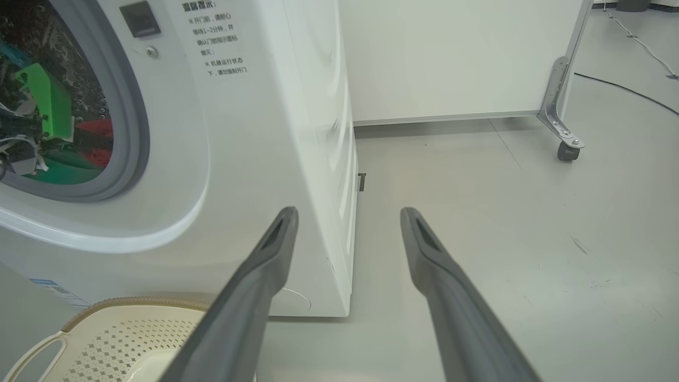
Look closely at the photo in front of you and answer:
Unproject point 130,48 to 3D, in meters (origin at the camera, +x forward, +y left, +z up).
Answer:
(0.183, 0.152, 0.104)

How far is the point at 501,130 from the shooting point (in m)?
0.839

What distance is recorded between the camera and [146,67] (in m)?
0.192

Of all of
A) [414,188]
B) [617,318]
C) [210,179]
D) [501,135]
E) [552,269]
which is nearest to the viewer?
[210,179]

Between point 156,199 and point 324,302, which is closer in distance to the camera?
point 156,199

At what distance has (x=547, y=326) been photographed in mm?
399

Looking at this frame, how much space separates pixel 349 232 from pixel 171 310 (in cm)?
29.6

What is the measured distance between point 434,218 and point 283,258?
56.6 cm

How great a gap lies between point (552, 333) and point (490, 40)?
65.6cm

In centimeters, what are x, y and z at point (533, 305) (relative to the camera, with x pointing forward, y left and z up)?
(42.6, -32.1, -19.0)

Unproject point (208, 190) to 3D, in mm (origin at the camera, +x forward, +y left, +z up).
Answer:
(249, 126, 0)

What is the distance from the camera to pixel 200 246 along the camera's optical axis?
0.311 metres

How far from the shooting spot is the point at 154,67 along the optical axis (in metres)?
0.192

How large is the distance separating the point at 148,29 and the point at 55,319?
0.695m

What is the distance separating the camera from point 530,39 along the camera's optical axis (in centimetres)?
64.1

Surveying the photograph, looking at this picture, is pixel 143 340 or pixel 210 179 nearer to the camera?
pixel 210 179

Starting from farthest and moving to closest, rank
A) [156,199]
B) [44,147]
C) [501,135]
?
[501,135] > [44,147] > [156,199]

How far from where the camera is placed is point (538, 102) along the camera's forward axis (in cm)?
75.0

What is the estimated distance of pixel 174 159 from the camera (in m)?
0.249

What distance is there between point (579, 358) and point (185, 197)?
56.8 centimetres

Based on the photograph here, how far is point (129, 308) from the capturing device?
0.369 metres

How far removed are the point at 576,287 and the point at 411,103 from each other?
0.585 meters

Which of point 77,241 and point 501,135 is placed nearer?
point 77,241
